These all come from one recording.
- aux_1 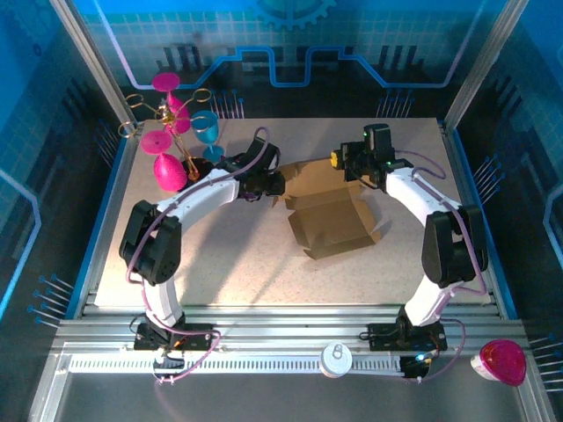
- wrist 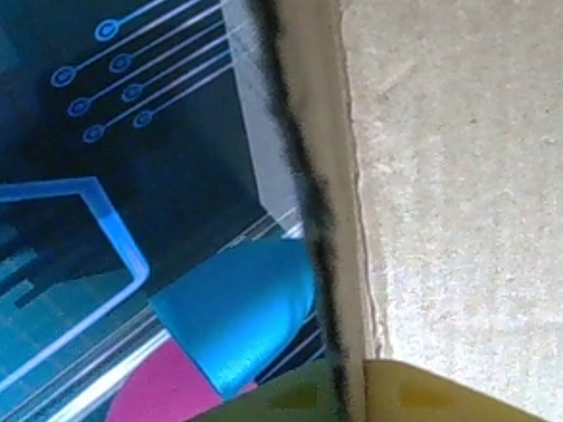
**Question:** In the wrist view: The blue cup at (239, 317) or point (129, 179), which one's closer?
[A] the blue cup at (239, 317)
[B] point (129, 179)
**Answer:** A

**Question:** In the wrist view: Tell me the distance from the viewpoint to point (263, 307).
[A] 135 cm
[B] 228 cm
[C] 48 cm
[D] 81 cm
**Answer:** C

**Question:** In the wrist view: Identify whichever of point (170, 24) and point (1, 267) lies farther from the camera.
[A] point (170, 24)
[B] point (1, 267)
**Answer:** B

